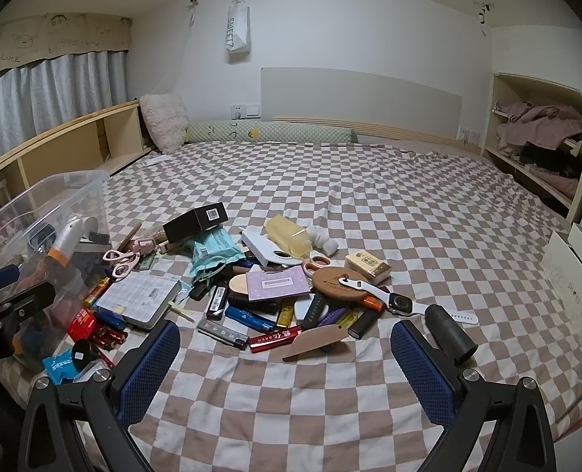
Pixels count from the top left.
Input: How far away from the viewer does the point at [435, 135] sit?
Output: 1219 mm.
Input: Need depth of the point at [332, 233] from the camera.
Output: 560 mm.
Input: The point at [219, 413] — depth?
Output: 226 mm.
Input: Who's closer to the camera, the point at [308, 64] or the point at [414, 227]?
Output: The point at [414, 227].
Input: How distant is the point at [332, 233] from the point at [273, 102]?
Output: 1011 mm.
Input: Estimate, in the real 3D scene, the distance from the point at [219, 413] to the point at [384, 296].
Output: 299 mm.
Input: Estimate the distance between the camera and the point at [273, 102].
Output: 1231 mm.
